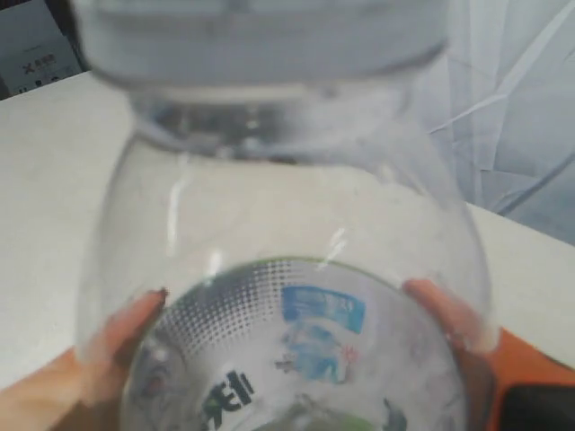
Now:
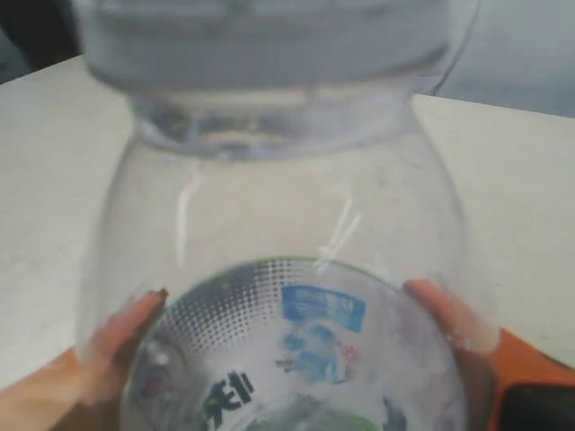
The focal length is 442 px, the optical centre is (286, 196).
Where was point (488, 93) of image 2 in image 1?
out of view
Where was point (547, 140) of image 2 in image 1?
out of view
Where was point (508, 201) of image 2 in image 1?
out of view
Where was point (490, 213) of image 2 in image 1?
out of view
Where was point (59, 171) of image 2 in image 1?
out of view
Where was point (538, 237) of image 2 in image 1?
out of view
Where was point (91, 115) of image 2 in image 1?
[22, 186]
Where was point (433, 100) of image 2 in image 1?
[495, 223]
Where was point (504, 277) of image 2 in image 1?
out of view
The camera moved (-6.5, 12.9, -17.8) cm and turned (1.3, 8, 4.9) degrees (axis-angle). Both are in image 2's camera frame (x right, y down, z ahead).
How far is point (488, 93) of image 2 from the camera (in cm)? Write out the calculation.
Same point in image 1: out of view, so can't triangulate
Estimated depth: about 55.8 cm
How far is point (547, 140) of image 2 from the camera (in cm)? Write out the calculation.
Same point in image 1: out of view, so can't triangulate
Estimated depth: about 43.5 cm
